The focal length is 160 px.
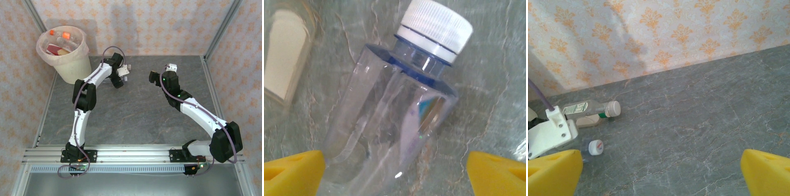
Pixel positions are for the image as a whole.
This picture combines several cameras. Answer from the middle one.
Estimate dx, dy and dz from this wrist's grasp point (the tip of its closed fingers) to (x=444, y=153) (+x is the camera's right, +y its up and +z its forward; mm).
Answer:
(38, -7, 30)

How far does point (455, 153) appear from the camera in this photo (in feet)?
0.398

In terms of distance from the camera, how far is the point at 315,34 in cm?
12.5

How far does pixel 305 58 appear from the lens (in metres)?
0.134

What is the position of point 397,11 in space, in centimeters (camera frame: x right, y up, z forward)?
(0.3, 5.7, 10.5)

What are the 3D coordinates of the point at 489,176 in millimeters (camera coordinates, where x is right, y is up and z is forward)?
(44, -36, 73)

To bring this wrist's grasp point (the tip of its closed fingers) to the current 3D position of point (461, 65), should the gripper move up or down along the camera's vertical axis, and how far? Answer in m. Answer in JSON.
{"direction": "up", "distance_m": 0.056}

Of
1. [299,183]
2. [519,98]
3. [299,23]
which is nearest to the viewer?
[299,183]

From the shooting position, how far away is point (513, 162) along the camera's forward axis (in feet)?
0.244

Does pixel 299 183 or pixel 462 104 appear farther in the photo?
pixel 462 104

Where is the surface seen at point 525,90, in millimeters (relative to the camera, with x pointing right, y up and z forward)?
(82, 5, 98)

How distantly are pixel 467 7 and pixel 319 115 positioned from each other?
141mm

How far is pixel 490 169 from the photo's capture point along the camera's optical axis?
0.072 metres

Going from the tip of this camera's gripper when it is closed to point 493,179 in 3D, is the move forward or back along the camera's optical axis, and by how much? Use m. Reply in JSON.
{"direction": "back", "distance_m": 0.023}

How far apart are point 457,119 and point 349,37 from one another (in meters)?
0.099

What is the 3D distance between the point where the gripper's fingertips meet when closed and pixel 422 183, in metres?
0.062

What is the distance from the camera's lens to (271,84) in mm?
151

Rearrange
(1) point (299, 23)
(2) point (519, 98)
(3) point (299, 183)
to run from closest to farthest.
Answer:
(3) point (299, 183) < (2) point (519, 98) < (1) point (299, 23)

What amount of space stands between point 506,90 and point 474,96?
19 millimetres

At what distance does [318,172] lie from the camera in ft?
0.288

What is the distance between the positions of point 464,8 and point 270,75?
0.168 m

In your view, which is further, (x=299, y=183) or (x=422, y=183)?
(x=422, y=183)

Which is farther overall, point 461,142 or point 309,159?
point 461,142

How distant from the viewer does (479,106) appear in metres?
0.108

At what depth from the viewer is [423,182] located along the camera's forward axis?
136 millimetres

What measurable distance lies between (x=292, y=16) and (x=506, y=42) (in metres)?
0.153

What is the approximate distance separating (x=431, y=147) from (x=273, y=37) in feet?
0.524
